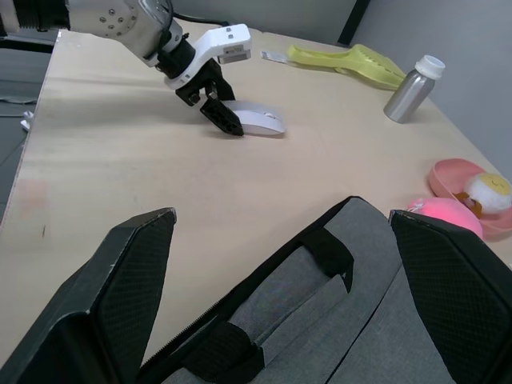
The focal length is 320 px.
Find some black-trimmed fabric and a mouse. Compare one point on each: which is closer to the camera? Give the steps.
Black-trimmed fabric: pixel (333, 258), depth ≈ 28.4 cm
Mouse: pixel (260, 120), depth ≈ 43.4 cm
Compare the depths: 28.4 < 43.4
Answer: black-trimmed fabric
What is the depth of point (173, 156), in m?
0.36
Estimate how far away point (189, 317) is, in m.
0.24
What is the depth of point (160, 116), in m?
0.40
